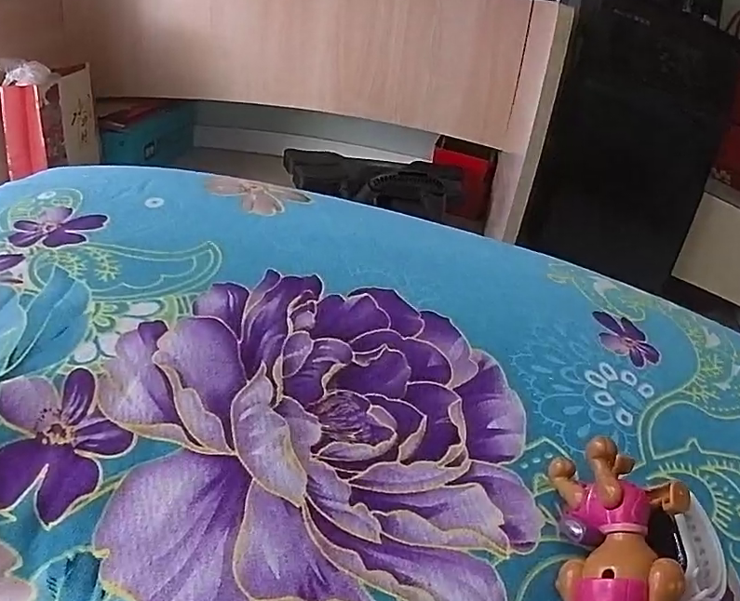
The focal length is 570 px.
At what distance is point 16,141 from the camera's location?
111.1 centimetres

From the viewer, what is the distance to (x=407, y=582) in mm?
179

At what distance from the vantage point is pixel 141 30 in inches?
52.46

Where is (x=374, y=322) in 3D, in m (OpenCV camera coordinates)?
(0.002, 0.011, 0.298)

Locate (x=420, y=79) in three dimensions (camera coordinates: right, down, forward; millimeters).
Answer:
(135, -539, 1309)

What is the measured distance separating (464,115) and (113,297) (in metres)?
1.206

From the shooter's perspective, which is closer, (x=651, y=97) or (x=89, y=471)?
(x=89, y=471)

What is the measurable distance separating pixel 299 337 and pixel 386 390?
0.051 metres

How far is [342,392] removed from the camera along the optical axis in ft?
0.837

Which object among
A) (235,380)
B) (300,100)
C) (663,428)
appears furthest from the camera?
(300,100)

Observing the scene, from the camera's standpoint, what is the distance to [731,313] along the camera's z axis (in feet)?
4.552

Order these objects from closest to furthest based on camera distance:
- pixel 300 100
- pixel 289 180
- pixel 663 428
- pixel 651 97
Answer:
pixel 663 428 < pixel 651 97 < pixel 300 100 < pixel 289 180

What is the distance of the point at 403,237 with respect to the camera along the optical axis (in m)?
0.381

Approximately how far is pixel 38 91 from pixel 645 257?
1366mm

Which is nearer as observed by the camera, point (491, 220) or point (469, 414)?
point (469, 414)

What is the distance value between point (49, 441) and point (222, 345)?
3.68 inches

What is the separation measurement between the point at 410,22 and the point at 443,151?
33.8cm

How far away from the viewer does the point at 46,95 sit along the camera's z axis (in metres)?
1.061

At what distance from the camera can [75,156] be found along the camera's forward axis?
1.205 m

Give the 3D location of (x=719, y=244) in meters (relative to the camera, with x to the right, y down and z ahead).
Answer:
(0.821, -0.189, 1.170)

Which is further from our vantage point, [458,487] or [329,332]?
[329,332]

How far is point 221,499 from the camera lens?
0.192m

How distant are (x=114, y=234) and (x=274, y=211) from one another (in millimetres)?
108
